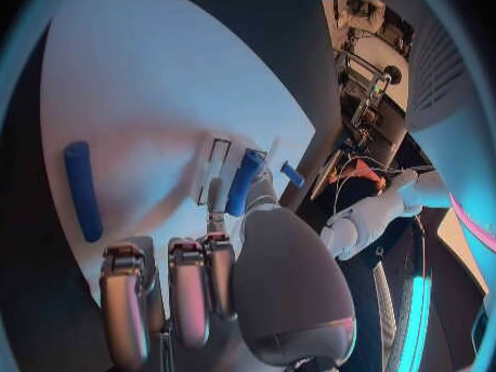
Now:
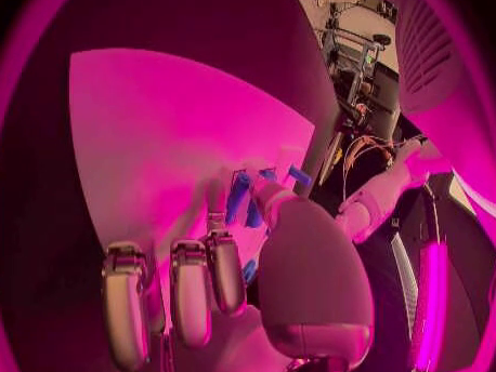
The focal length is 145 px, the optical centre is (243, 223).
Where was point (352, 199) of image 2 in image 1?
[342, 215]
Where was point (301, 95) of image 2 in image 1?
[307, 91]
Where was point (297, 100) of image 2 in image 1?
[302, 94]
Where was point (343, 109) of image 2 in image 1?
[345, 127]
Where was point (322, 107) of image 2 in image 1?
[325, 115]
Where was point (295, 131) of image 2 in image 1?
[295, 127]
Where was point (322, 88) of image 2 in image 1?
[328, 94]
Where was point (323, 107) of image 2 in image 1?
[326, 115]
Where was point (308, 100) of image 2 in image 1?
[313, 99]
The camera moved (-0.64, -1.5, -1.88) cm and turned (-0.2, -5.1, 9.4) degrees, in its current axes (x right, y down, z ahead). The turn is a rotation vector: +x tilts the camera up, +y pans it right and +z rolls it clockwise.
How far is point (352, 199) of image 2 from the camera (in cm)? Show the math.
Same point in image 1: (342, 215)
Lens distortion: too large to triangulate
Depth ~ 35.9 cm
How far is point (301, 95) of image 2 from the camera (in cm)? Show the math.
Same point in image 1: (307, 91)
Lens distortion: too large to triangulate
Depth ~ 18.3 cm
